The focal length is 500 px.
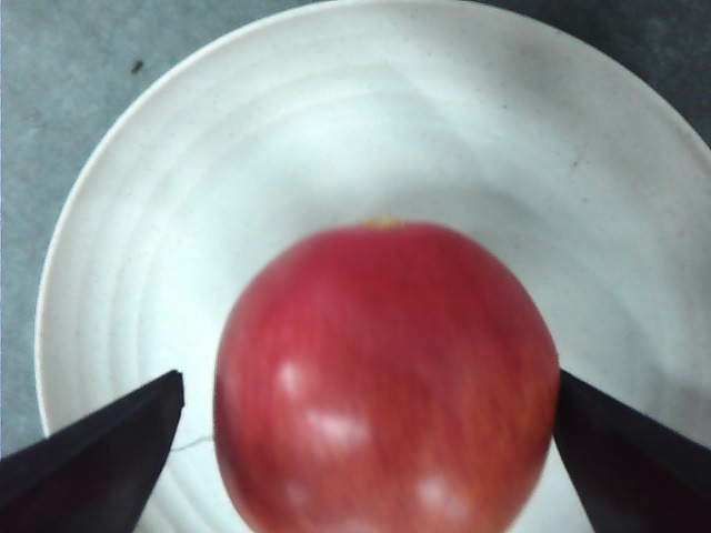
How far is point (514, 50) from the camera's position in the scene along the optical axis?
0.131 metres

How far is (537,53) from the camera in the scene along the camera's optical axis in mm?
130

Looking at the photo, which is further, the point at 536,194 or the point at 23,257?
the point at 23,257

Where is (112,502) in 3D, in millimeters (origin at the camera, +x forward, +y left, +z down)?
(84, 42, 40)

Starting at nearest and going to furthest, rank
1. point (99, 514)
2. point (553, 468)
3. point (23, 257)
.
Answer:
point (99, 514) < point (553, 468) < point (23, 257)

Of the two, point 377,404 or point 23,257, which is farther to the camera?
point 23,257

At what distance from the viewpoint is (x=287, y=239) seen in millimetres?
159

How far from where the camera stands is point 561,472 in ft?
0.342

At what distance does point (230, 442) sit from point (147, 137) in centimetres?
9.8

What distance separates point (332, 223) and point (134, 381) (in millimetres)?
85

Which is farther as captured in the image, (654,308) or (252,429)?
(654,308)

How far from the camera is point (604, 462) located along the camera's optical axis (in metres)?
0.089

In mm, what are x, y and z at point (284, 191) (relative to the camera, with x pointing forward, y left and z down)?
(158, 25, -23)

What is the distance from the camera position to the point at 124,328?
16.5cm

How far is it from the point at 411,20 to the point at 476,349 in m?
0.089

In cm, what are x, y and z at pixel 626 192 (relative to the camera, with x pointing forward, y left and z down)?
(14.1, -7.3, -2.0)

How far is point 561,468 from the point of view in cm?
10.4

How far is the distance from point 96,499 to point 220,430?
0.025 metres

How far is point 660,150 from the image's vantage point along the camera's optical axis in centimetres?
13.3

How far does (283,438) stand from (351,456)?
1.2 cm

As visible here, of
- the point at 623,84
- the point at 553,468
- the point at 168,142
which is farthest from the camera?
the point at 168,142

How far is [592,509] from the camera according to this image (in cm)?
9.4

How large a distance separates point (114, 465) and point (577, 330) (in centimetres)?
12.2
